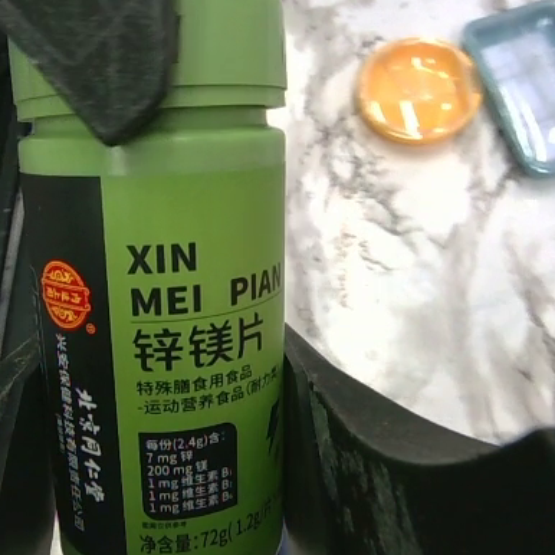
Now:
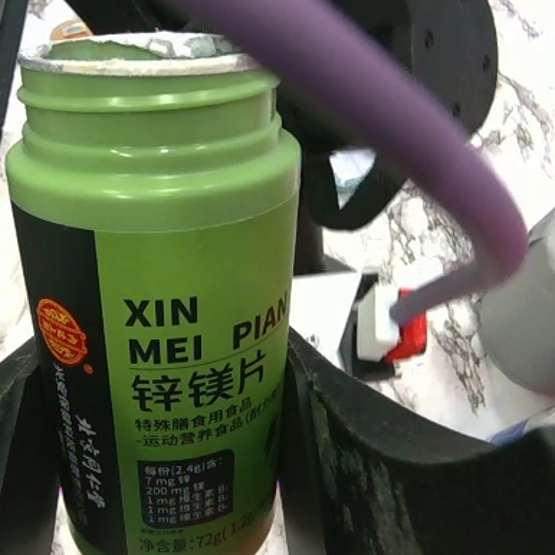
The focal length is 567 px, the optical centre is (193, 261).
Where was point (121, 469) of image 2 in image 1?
moved
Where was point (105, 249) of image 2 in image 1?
moved
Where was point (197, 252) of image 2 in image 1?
moved
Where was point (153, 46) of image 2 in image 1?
moved
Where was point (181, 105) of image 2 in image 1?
moved
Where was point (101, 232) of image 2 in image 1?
moved
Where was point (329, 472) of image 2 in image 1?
on the gripper
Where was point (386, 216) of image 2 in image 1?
out of view
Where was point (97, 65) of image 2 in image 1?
moved
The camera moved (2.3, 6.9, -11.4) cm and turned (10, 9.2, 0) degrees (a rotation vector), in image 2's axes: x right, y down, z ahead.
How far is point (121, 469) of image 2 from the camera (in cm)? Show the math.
Same point in image 1: it moved, so can't triangulate
Depth by eye ~ 9.7 cm
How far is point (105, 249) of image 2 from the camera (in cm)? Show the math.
Same point in image 1: it moved, so can't triangulate
Depth by eye ~ 7.8 cm
